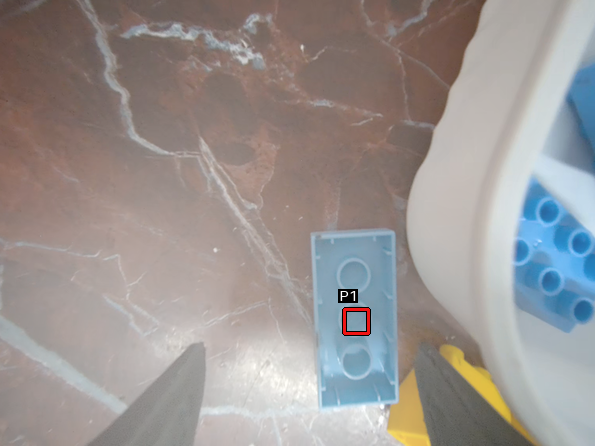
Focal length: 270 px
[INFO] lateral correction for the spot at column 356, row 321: right
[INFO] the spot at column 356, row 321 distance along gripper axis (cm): 1.1
